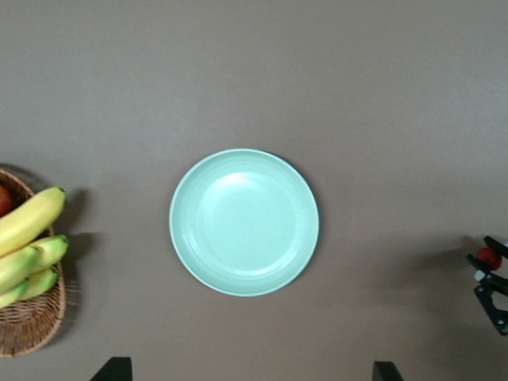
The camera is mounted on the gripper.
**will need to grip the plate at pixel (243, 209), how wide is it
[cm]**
19.9 centimetres

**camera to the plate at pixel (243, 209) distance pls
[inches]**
22.0 inches

